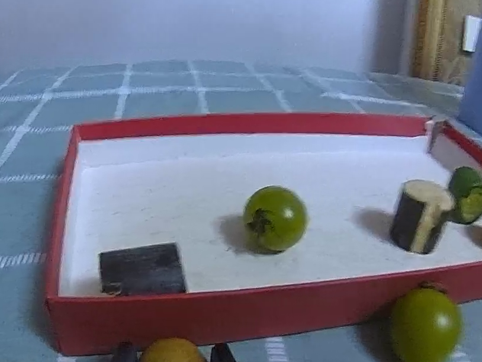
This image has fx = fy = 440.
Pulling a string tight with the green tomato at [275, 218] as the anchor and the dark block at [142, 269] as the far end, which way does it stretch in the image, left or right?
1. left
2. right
1
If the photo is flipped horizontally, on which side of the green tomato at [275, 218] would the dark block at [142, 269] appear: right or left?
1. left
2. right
2
